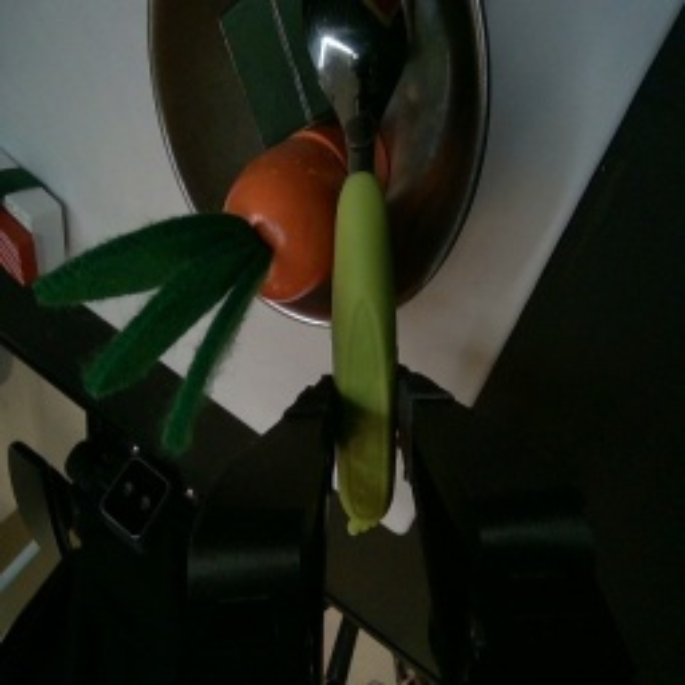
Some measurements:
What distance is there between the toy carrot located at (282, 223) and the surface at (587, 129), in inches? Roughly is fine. 5
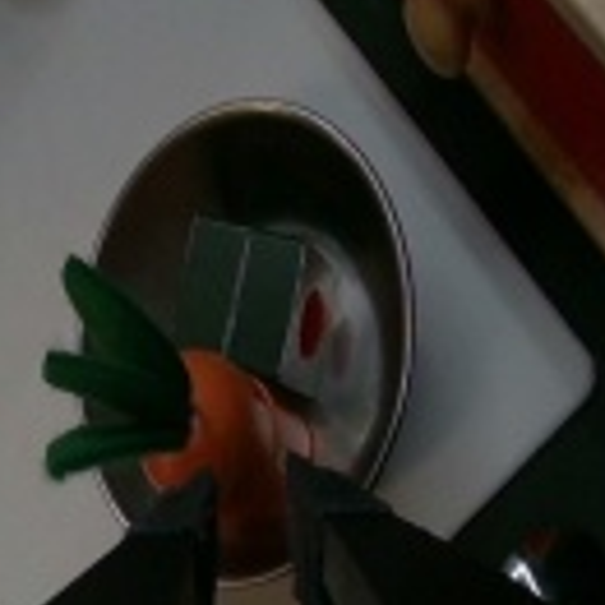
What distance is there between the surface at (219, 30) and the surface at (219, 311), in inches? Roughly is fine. 4
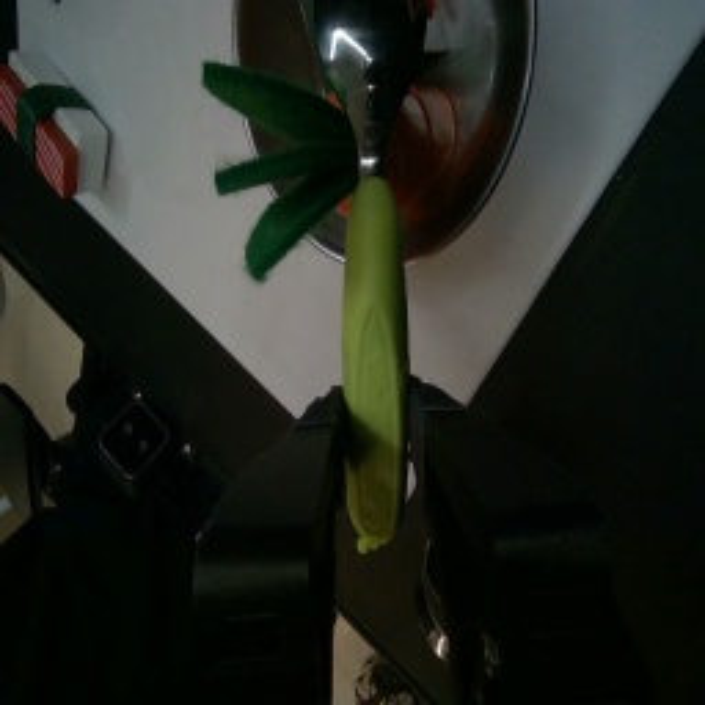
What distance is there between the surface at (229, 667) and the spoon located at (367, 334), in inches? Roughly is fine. 3
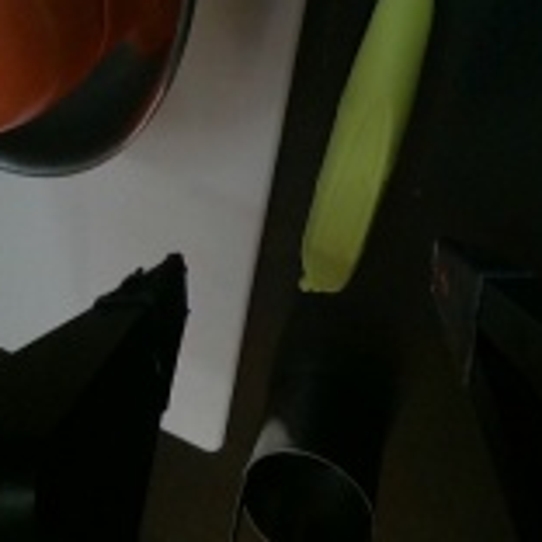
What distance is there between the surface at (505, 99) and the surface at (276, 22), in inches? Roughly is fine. 3
